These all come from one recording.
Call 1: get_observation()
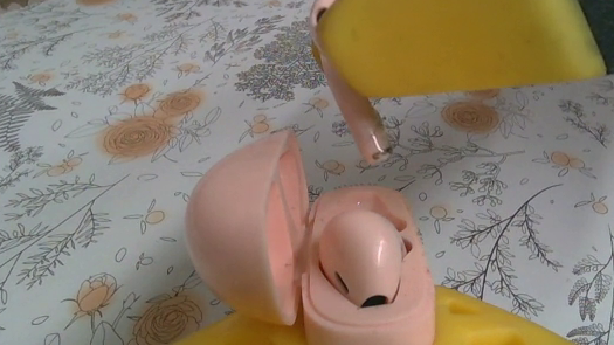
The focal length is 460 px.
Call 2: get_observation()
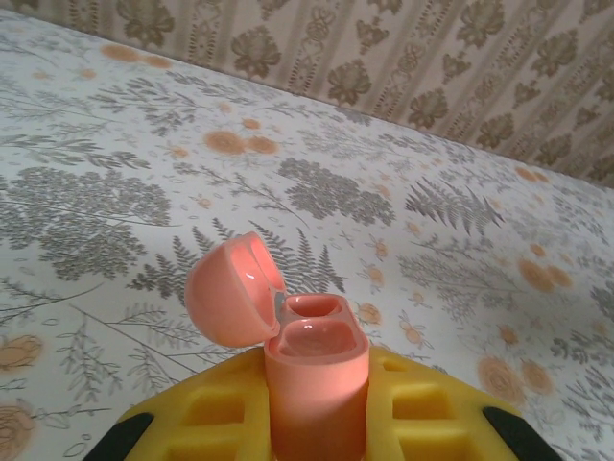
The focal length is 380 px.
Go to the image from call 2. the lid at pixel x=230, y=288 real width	0.021 metres
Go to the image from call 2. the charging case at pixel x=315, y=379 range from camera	0.066 metres
